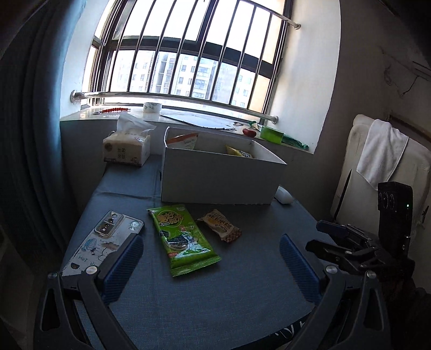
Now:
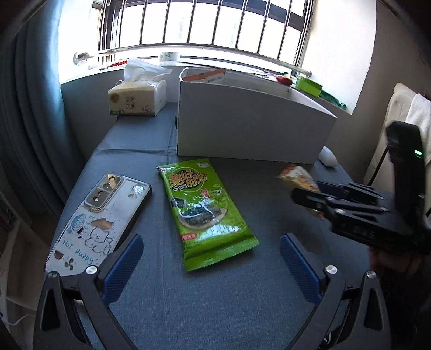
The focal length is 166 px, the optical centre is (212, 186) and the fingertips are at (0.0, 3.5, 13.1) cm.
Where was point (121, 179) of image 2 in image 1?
[122, 217]
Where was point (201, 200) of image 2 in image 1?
[180, 232]
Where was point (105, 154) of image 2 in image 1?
[105, 196]
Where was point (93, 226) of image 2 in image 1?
[103, 247]
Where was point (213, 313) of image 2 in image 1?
[192, 305]
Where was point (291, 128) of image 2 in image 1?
[248, 178]
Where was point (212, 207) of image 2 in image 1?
[188, 236]
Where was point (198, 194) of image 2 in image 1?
[178, 228]
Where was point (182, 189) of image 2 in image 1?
[166, 225]
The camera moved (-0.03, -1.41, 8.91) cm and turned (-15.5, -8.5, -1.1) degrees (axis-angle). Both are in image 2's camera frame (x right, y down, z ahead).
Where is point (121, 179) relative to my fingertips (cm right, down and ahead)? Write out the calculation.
Match in image 1: (122, 217)
Lens distortion: too large to triangulate
Depth ≈ 19.2 cm
Right of the camera ≈ -11.7 cm
Down from the camera ≈ -0.9 cm
Offset = (right, down, depth) - fingertips = (-11.7, -0.9, 19.2) - (0.0, 3.5, 13.1) = (-11.7, -4.4, 6.1) cm
Would closing now pinch that exact spot? no
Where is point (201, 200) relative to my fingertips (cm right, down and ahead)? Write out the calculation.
Match in image 1: (180, 232)
Lens distortion: too large to triangulate
Depth ≈ 18.7 cm
Right of the camera = (x - centre x) × depth / focal length = (201 - 212) × 18.7 / 166 = -1.2 cm
Down from the camera = (y - centre y) × depth / focal length = (200 - 186) × 18.7 / 166 = 1.6 cm
Offset = (right, down, depth) - fingertips = (-1.2, 1.6, 18.7) - (0.0, 3.5, 13.1) = (-1.2, -1.9, 5.6) cm
Would closing now pinch that exact spot? no
